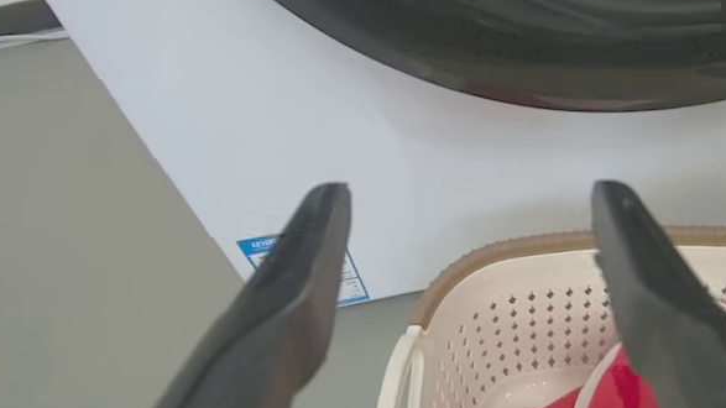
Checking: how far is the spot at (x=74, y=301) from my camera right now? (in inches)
25.9 inches
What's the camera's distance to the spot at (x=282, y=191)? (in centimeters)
41.4 centimeters
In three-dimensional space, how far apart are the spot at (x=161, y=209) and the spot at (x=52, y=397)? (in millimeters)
208 millimeters
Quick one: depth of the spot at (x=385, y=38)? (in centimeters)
27.3 centimeters
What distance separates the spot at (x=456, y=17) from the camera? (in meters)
0.266 meters
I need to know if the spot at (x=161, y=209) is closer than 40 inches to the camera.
yes
